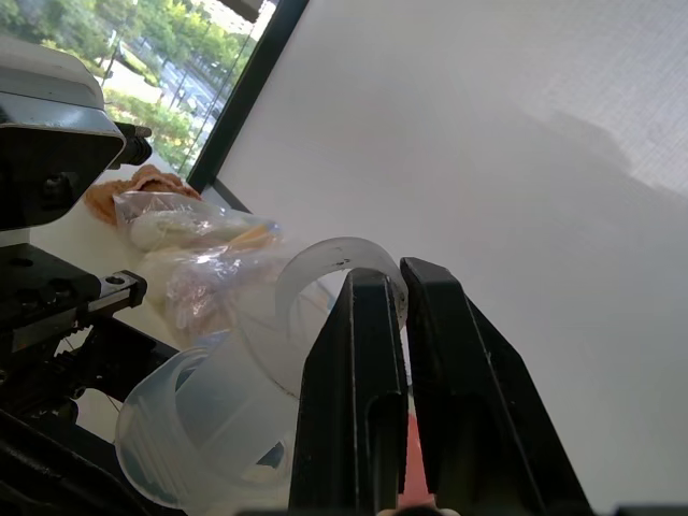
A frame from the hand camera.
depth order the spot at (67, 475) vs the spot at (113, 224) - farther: spot at (113, 224)
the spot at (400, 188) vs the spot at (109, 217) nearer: spot at (109, 217)
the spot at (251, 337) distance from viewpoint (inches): 4.3
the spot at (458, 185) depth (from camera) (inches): 23.4
